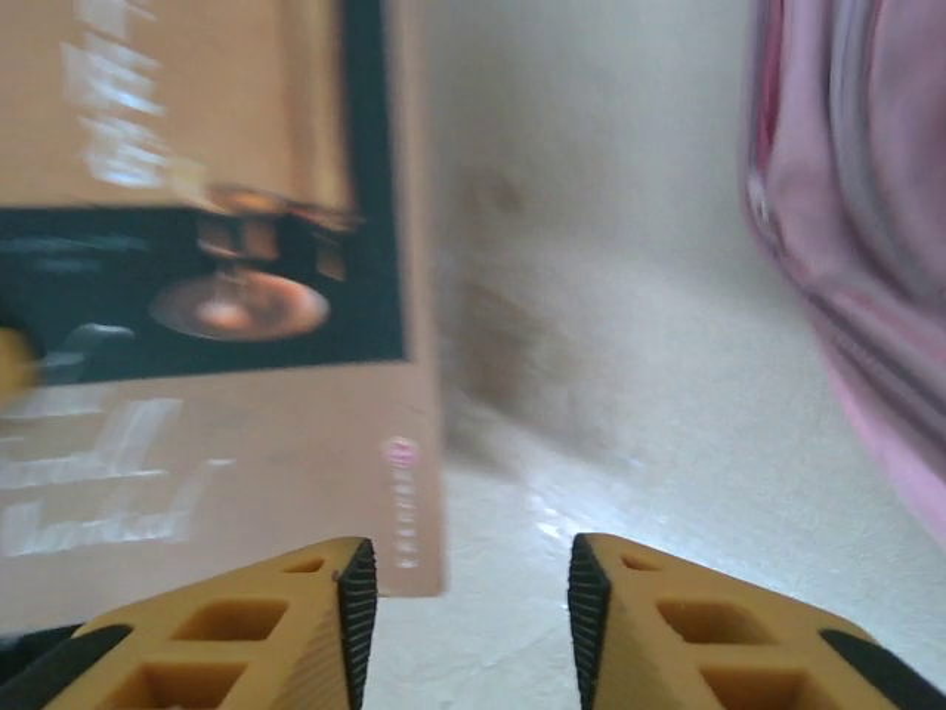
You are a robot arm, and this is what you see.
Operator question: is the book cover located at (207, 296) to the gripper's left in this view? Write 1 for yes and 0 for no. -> 1
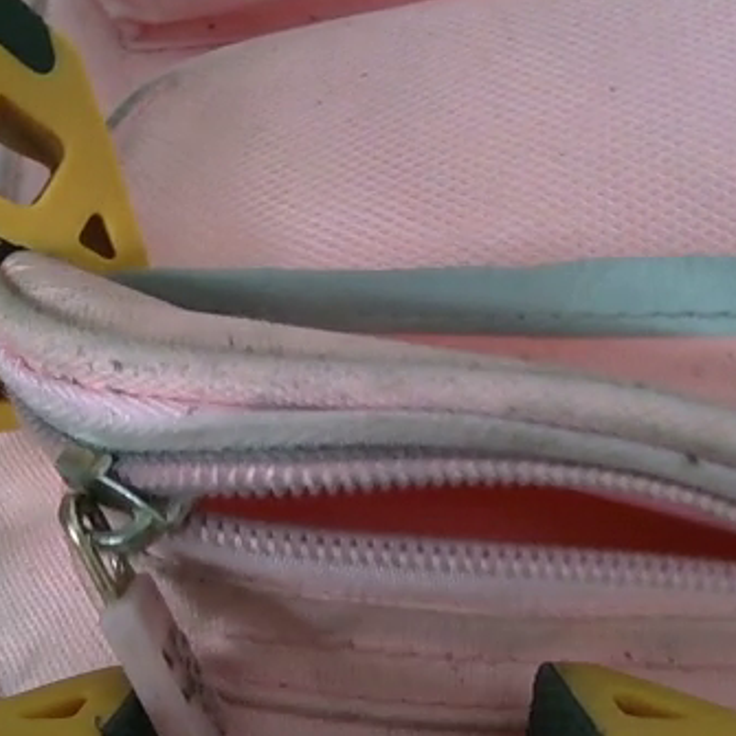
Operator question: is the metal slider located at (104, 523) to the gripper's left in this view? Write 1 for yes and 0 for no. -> 1
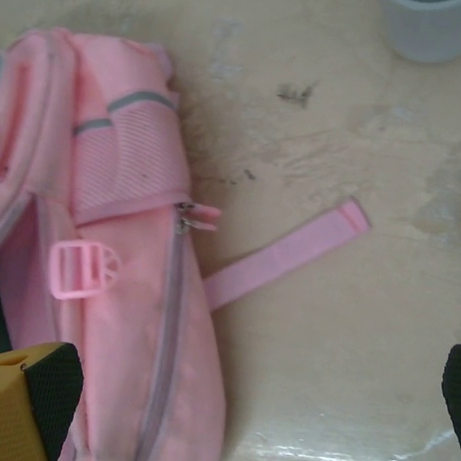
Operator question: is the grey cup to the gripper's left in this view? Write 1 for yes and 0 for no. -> 0
